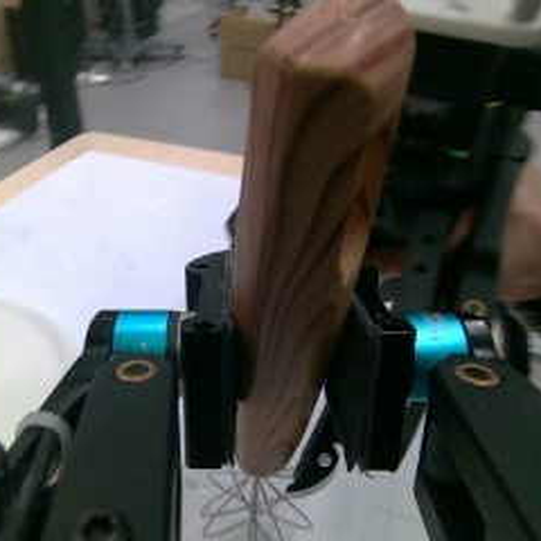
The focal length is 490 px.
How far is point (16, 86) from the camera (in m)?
2.269
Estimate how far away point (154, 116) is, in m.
2.379
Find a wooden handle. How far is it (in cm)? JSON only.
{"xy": [334, 61], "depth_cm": 5.5}
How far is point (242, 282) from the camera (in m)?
0.079
